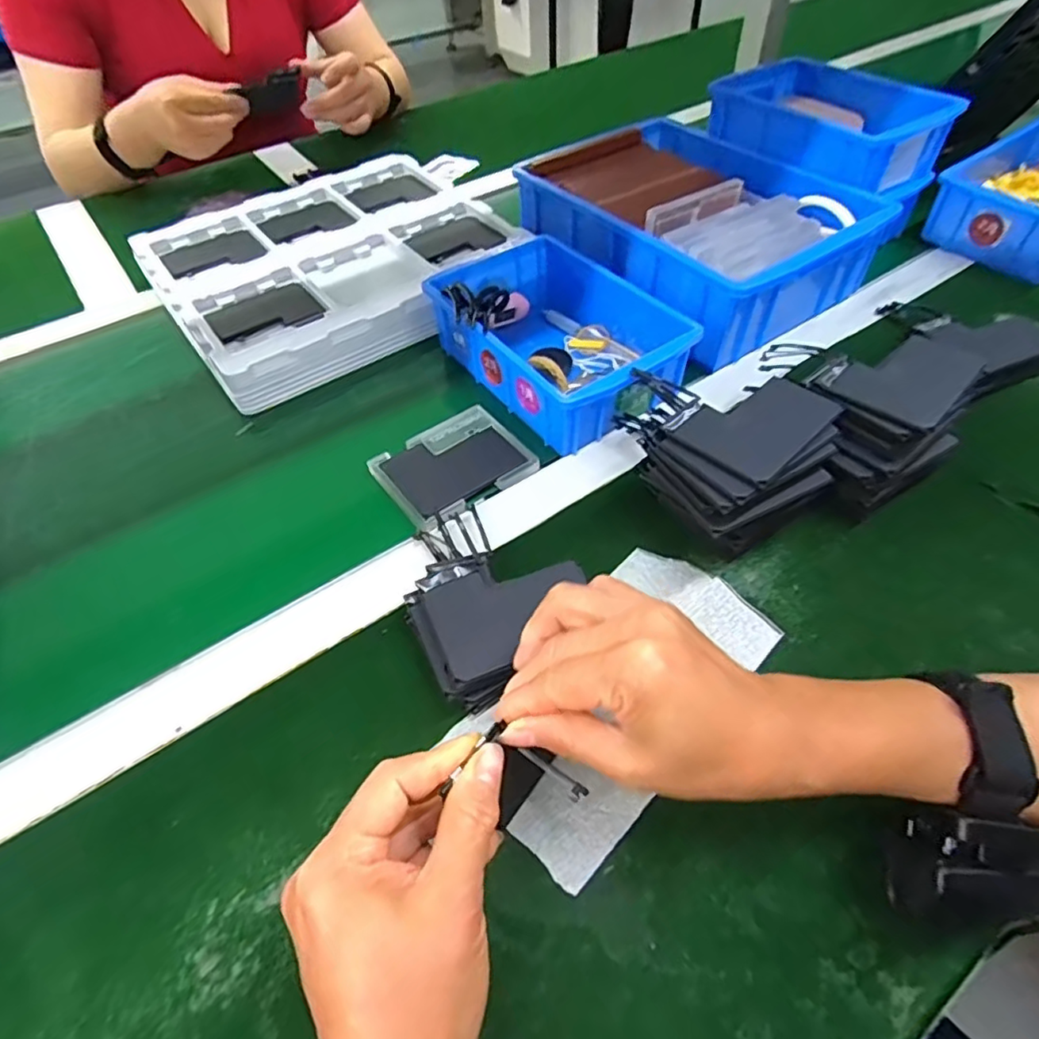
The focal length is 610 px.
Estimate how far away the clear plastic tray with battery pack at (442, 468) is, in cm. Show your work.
Endpoints: (393, 500), (512, 433)
Physical span: about 10.2 cm
Span in pixels = sqrt((512 - 393)^2 + (500 - 433)^2) = 137 px
Distance from the camera = focal length * physical span / span in pixels = 610 * 10.2 / 137 = 45.4 cm
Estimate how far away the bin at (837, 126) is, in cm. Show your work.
Endpoints: (709, 92), (941, 149)
Physical span: about 23.1 cm
Span in pixels = sqrt((941 - 709)^2 + (149 - 92)^2) = 239 px
Distance from the camera = focal length * physical span / span in pixels = 610 * 23.1 / 239 = 59.0 cm
